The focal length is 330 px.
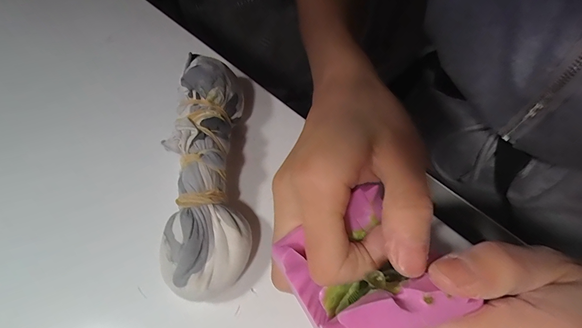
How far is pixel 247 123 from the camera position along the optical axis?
254mm

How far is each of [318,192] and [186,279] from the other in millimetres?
91

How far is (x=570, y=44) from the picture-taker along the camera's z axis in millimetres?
161

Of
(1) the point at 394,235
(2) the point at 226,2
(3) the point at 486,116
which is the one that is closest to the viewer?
(1) the point at 394,235

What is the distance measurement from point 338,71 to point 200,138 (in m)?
0.090

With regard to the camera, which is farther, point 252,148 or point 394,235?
point 252,148

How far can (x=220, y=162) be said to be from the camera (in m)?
0.196

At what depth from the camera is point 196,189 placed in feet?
0.611

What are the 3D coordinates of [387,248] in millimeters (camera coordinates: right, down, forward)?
(37, 32, 124)

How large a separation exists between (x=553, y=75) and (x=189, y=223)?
21.0 centimetres

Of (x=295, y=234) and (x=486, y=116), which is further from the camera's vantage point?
(x=486, y=116)

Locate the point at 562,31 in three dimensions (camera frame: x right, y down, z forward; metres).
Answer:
(0.136, -0.067, 0.165)

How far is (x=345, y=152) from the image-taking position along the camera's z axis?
0.449 ft

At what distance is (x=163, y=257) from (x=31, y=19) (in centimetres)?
46.1

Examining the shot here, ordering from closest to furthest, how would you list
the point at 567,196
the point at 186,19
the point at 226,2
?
the point at 567,196 < the point at 186,19 < the point at 226,2

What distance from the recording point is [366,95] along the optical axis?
0.158m

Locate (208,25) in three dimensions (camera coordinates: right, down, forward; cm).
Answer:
(-21.9, -36.7, 86.3)

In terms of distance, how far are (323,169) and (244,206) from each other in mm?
96

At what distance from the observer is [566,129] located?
20.2 cm

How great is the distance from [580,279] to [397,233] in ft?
0.209

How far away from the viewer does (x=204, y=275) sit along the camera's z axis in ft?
0.573

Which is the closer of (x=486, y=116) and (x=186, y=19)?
(x=486, y=116)

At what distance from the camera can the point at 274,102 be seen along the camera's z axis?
0.865 feet
